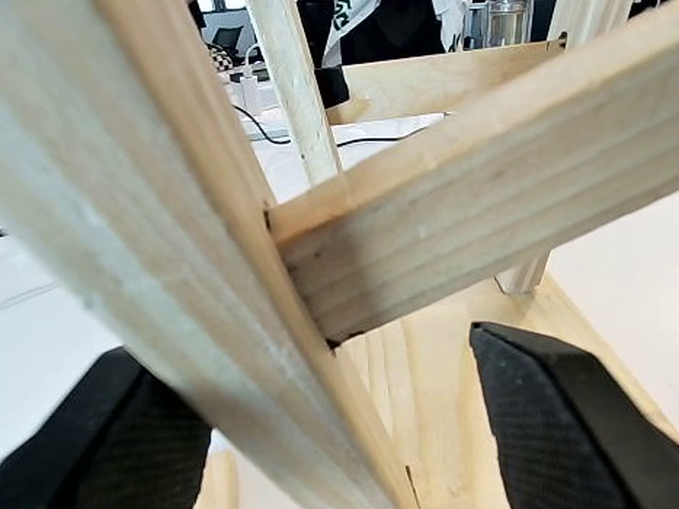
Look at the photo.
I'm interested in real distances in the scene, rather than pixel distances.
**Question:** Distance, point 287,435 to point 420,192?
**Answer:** approx. 46 mm

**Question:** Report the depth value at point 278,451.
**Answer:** approx. 75 mm

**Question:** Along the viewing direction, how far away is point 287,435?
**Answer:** approx. 72 mm

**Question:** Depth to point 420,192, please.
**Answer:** approx. 70 mm

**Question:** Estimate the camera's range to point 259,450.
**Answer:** approx. 75 mm

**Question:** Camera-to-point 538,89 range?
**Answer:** approx. 68 mm

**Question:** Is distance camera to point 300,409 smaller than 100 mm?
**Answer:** yes

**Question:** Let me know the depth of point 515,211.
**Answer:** approx. 73 mm

